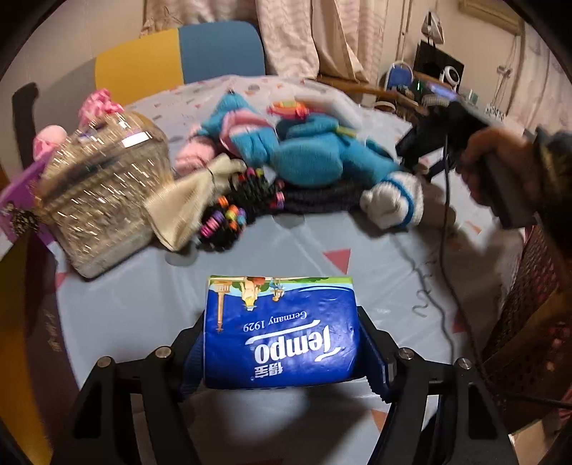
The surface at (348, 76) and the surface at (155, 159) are 123.1 centimeters apart.
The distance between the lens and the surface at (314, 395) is 10.9 centimeters.
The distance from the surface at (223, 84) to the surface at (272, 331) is 67.1 centimeters.
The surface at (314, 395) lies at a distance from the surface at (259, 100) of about 56.1 centimeters.
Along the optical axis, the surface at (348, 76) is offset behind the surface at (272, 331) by 79.1 centimeters.
